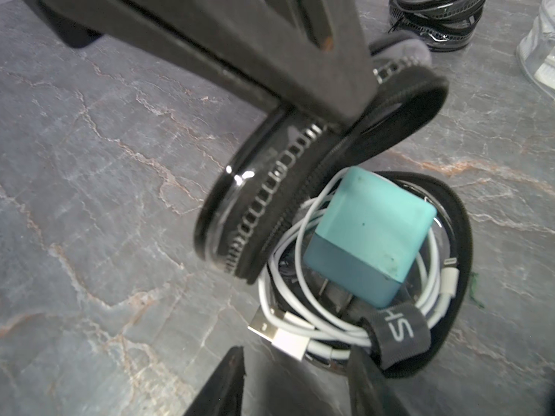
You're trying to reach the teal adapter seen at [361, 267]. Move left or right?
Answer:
Right
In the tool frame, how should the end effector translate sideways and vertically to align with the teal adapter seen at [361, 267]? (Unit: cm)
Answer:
Right: 2.4 centimetres, up: 3.3 centimetres
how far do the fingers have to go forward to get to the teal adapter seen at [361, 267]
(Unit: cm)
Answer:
1.2 centimetres
